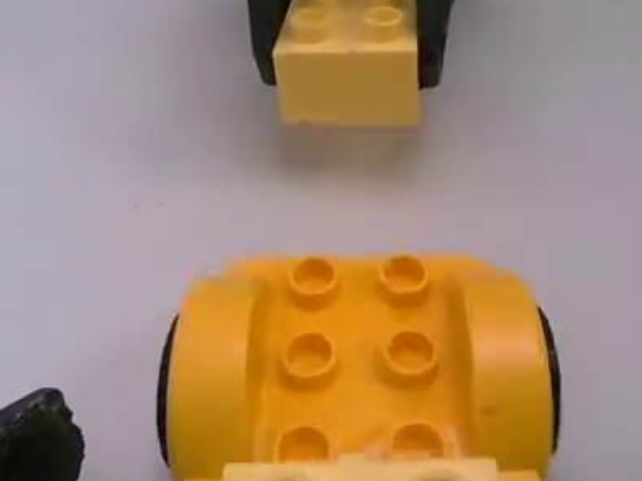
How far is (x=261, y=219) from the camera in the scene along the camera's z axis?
0.525 feet

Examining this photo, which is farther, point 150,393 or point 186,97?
point 186,97

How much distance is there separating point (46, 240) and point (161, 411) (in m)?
0.08

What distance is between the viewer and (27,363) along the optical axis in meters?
0.14

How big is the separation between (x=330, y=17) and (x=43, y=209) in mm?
86

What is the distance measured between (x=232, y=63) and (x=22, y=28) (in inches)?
3.21

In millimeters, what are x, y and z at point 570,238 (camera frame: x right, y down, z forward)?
(60, 0, 150)

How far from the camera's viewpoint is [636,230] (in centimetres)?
15.1

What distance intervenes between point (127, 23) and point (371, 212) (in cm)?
13.0

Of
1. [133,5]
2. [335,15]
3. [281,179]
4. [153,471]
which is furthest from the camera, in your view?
[133,5]

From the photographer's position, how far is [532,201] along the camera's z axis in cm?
16.0

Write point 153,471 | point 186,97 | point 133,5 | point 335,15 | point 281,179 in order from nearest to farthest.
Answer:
1. point 153,471
2. point 335,15
3. point 281,179
4. point 186,97
5. point 133,5

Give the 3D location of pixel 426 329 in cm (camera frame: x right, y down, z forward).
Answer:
(1.8, 1.5, 10.7)

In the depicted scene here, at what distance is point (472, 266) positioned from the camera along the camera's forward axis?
115mm

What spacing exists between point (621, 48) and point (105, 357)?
18.7 centimetres

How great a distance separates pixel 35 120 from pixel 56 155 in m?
0.02

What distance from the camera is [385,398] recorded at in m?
0.10

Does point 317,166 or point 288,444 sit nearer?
point 288,444

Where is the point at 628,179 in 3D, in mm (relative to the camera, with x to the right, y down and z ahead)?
(82, -16, 163)

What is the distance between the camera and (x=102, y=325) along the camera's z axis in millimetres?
141

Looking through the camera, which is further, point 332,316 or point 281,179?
point 281,179

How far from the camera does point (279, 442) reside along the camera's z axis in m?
0.09

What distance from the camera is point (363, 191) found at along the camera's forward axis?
165 mm
